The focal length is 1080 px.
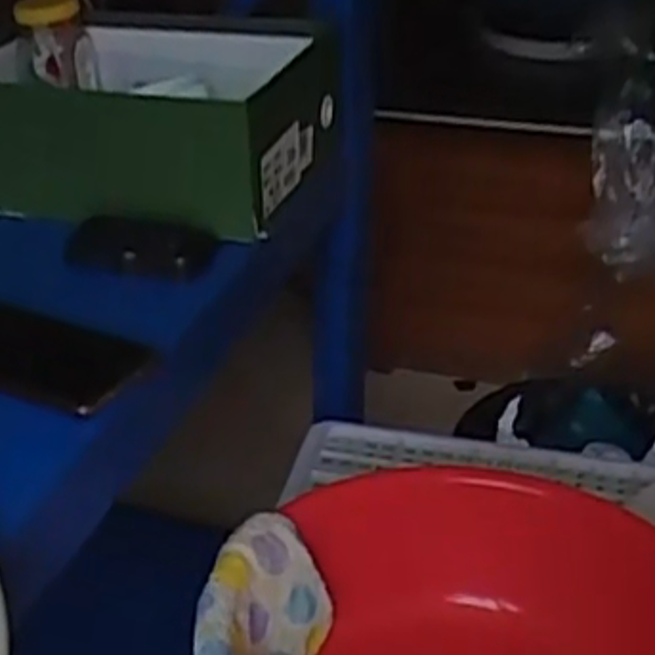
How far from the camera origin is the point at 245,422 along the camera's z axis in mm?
1729

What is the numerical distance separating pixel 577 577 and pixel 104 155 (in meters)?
0.494

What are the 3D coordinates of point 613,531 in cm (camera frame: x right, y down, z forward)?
(19.5, 14.0, 74.8)

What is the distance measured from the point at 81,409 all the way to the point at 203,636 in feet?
0.520

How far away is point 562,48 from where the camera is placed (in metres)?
1.721

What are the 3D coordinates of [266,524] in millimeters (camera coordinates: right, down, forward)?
(-41, 134, 727)

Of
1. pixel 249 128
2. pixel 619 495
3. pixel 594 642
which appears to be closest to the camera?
pixel 594 642

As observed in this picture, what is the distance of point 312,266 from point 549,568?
0.857m

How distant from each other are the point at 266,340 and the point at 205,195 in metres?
0.728

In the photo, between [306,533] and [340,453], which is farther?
[340,453]

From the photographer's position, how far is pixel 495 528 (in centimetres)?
78.2

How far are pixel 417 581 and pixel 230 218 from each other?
360 mm

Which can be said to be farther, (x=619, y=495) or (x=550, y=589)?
(x=619, y=495)

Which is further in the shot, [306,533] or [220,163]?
[220,163]

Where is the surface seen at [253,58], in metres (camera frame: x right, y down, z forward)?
(-0.066, -0.228, 0.964)

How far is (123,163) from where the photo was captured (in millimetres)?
897

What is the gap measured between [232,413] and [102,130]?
88.0 centimetres

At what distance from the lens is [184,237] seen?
0.812 m

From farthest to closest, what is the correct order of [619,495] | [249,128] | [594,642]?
[619,495] > [249,128] > [594,642]

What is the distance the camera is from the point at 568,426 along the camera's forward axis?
1.273 meters

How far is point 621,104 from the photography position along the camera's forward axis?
1438 mm

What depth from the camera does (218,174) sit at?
2.940ft

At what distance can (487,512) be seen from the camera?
78.3 centimetres
